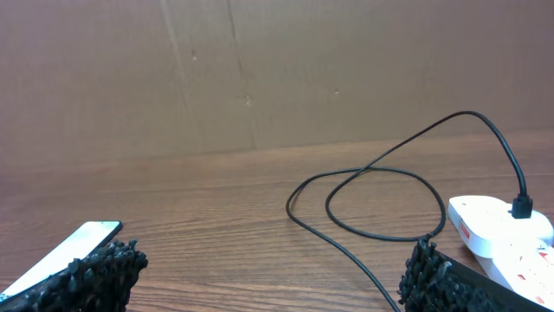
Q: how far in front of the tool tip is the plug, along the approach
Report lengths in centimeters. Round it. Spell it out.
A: Sixteen centimetres.
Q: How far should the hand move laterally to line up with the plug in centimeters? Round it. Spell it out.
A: Twenty-four centimetres right.
